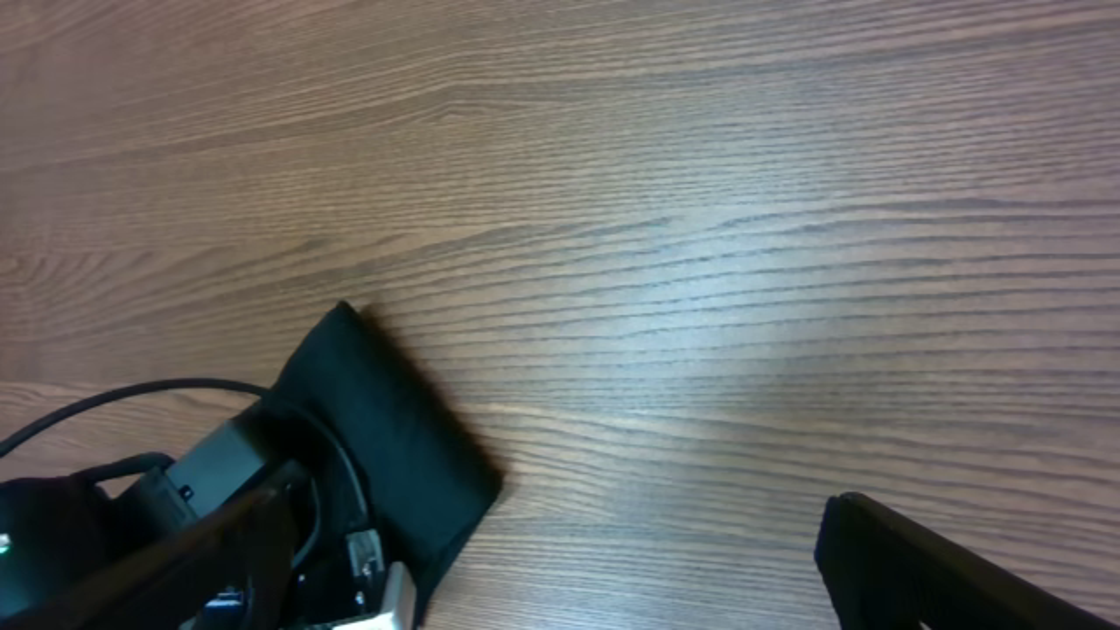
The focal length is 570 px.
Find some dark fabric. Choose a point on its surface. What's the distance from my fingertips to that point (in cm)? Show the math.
Where the fingertips would meet: at (553, 521), depth ≈ 9.5 cm
Dark fabric: at (352, 378), depth ≈ 38.6 cm
Forward = object depth - fingertip depth = 38.6 - 9.5 = 29.1 cm
Right of the fingertips ≈ -13.7 cm
Down from the fingertips ≈ 1.0 cm
Distance = √(forward² + right² + down²) = √(29.1² + (-13.7)² + 1.0²) = 32.2 cm
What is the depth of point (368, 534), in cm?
35.7
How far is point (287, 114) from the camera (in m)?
0.447
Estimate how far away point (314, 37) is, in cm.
43.9
